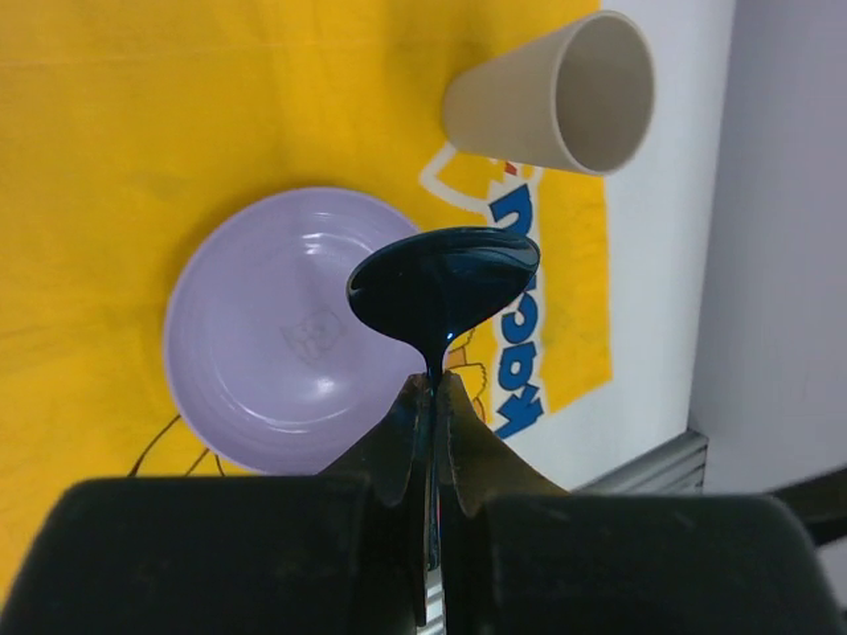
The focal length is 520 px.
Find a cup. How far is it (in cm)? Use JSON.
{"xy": [536, 95], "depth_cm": 28.2}
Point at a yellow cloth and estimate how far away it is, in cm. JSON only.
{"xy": [154, 115], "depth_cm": 28.5}
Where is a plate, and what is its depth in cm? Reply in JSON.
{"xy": [281, 380], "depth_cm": 36.0}
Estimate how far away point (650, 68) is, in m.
0.304
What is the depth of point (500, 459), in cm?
8.3
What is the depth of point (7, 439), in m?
0.286
